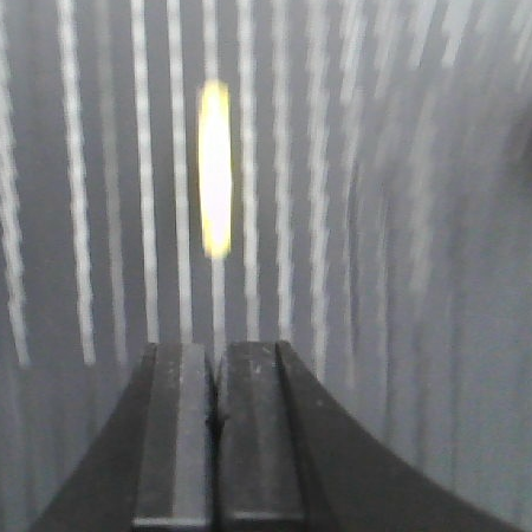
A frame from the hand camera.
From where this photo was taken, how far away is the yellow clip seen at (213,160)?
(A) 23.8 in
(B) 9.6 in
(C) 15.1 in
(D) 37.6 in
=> (B)
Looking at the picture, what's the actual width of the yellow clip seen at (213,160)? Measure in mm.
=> 14 mm.
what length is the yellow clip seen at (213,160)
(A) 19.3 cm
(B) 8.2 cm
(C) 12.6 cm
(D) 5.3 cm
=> (B)
